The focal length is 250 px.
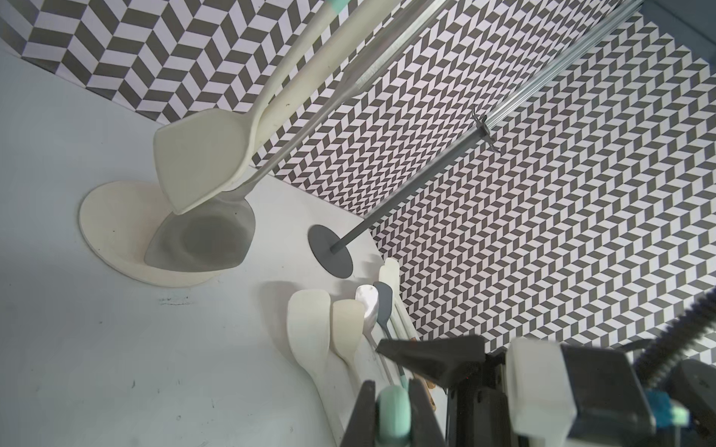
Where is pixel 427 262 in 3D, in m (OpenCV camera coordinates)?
(0.237, 0.125, 0.837)

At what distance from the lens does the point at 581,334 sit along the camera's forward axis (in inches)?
22.81

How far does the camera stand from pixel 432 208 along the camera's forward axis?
864 mm

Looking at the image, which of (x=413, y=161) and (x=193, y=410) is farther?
(x=413, y=161)

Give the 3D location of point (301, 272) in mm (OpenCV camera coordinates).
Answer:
(-109, 94, 510)

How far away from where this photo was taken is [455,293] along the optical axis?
0.765 m

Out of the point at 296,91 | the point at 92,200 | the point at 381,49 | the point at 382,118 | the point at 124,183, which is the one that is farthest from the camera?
the point at 382,118

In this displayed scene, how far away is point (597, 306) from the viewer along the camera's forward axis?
57.4 cm

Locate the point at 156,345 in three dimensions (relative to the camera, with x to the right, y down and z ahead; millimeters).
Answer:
(-203, 116, 266)

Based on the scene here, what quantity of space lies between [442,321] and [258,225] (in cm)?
60.5

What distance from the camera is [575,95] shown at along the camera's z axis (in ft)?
2.284

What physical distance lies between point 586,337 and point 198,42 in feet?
3.114

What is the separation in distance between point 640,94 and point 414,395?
958 mm

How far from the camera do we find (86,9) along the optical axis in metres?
0.327

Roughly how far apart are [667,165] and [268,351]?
937 mm

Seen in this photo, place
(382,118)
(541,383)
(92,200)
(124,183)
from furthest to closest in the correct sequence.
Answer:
(382,118)
(124,183)
(92,200)
(541,383)

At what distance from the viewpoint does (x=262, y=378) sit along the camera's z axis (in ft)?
1.063

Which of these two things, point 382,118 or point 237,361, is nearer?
point 237,361

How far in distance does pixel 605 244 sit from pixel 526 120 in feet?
1.286

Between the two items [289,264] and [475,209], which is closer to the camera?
[289,264]

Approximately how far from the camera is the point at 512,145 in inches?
30.01

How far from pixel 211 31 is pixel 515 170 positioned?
773 mm

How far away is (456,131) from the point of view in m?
0.793
